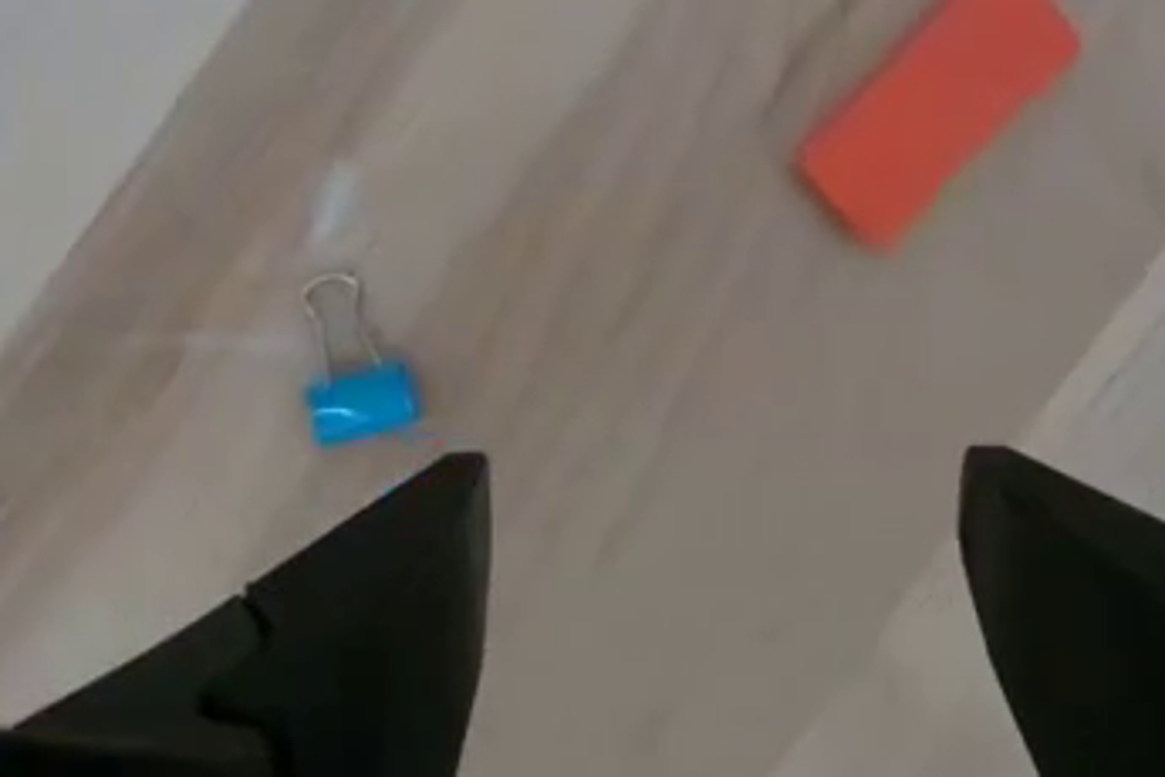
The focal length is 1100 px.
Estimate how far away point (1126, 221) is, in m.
0.179
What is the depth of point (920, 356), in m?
0.176
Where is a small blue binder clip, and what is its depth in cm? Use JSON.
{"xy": [356, 393], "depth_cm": 16.0}
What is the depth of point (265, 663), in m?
0.065
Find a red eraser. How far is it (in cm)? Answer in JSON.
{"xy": [940, 89], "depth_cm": 16.6}
